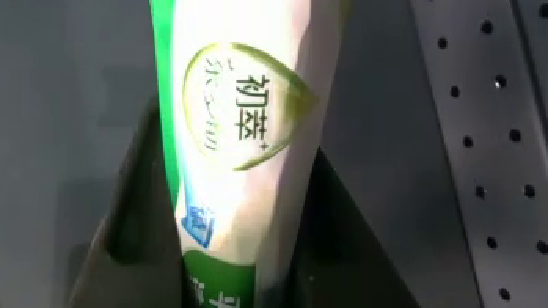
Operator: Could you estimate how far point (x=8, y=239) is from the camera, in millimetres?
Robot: Roughly 173 millimetres from the viewpoint.
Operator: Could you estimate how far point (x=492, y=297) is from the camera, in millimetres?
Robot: Roughly 267 millimetres from the viewpoint.
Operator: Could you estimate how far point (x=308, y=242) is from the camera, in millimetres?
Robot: Roughly 87 millimetres from the viewpoint.
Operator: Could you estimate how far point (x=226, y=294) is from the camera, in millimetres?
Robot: Roughly 76 millimetres from the viewpoint.
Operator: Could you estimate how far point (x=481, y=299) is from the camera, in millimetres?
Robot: Roughly 276 millimetres from the viewpoint.
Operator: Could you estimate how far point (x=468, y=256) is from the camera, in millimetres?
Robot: Roughly 276 millimetres from the viewpoint.
